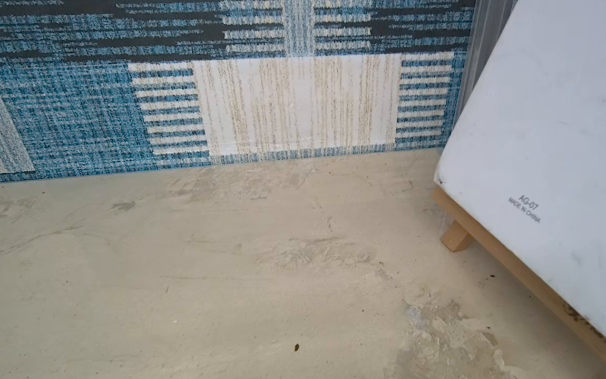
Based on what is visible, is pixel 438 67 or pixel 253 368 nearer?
pixel 253 368

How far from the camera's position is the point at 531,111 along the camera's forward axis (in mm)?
211

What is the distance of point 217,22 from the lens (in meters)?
0.427

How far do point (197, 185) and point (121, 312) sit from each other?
182mm

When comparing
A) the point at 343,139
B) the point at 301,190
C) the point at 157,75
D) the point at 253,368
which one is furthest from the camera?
the point at 343,139

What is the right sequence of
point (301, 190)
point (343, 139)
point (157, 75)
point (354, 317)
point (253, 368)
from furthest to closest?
point (343, 139) > point (157, 75) > point (301, 190) > point (354, 317) > point (253, 368)

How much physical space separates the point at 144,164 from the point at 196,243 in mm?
196

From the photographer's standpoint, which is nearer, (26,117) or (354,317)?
(354,317)

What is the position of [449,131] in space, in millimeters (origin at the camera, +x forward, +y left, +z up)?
(500, -212, 76)

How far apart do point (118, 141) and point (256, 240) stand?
0.245 metres

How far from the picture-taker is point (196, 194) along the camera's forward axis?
411 millimetres

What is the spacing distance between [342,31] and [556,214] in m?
0.329

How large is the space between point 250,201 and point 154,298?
0.470 ft

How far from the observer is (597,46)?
181mm

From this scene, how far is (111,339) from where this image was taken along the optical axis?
0.252m

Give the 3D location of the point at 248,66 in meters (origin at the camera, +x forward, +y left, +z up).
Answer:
(0.448, 0.060, 0.133)

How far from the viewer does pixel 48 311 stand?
0.278 metres

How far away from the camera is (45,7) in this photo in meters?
0.409

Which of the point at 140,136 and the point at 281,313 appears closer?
the point at 281,313

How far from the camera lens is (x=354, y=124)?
1.597 feet

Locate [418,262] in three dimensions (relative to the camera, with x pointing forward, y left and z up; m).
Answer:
(0.298, -0.102, -0.060)

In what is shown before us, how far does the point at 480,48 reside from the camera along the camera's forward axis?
433 mm

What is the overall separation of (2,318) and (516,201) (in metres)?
0.366
